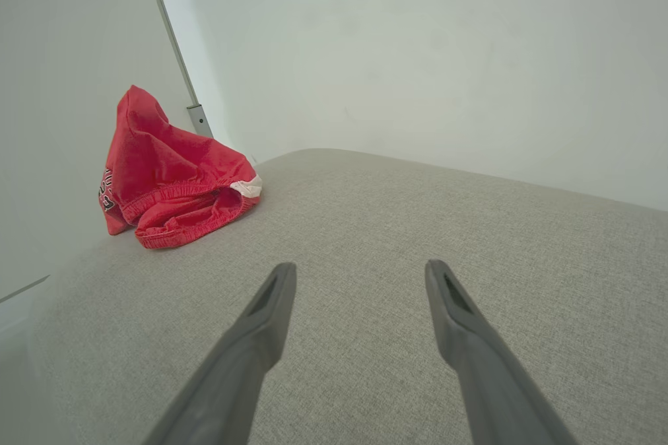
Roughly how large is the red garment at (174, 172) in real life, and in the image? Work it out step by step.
Actual span ≈ 13.9 cm
Edge pixels: (135, 233), (199, 135)
Apparent span = √((199 - 135)² + (233 - 135)²) = 117 px
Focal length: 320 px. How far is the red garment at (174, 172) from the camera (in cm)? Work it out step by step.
Depth = focal length · actual span / apparent span = 320 · 13.9 / 117 = 38.0 cm
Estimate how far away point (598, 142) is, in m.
0.47
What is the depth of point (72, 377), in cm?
25.3
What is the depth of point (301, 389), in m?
0.20
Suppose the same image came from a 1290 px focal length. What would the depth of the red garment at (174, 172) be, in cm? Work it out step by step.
Depth = focal length · actual span / apparent span = 1290 · 13.9 / 117 = 153.3 cm
